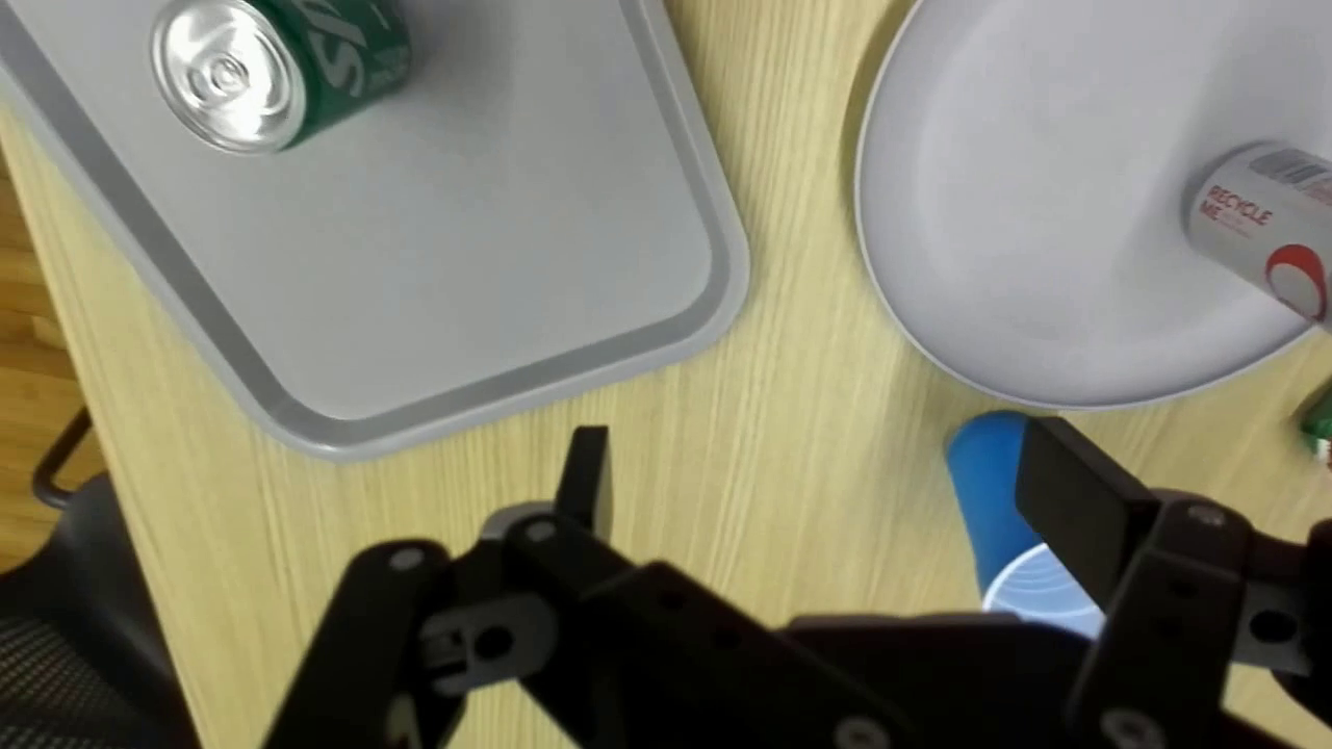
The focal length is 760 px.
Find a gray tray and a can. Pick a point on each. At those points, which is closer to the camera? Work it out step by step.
Gray tray: at (418, 274), depth ≈ 40.7 cm
Can: at (271, 66), depth ≈ 25.9 cm
Compare the depths: 25.9 < 40.7
Closer to the camera: can
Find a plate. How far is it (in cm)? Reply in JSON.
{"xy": [1056, 110], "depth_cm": 35.0}
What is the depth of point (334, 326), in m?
0.425
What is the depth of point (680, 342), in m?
0.403
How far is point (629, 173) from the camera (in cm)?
37.5
